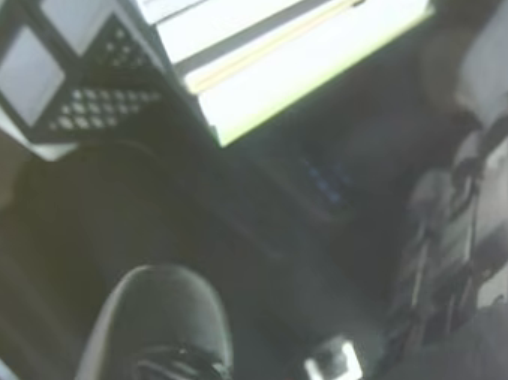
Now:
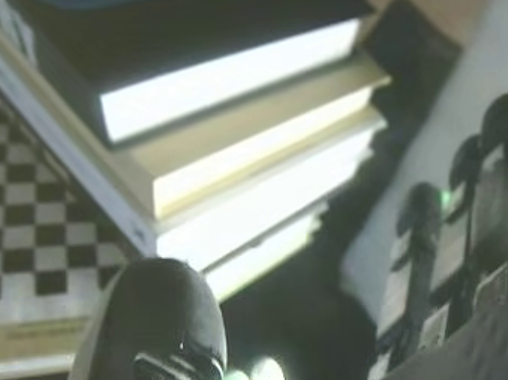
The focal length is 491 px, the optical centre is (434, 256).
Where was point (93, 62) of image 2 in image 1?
out of view
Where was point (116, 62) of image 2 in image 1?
out of view
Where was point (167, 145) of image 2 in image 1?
out of view
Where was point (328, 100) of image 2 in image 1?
out of view
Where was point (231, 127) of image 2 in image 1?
out of view
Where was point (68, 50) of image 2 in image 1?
out of view
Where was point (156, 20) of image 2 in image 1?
out of view
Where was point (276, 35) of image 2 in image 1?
out of view
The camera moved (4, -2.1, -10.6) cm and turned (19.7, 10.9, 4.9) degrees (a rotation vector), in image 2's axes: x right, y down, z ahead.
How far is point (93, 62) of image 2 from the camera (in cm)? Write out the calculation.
Same point in image 1: out of view, so can't triangulate
Depth by eye: about 19.5 cm
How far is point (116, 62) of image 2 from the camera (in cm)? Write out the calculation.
Same point in image 1: out of view, so can't triangulate
Depth by eye: about 19.9 cm
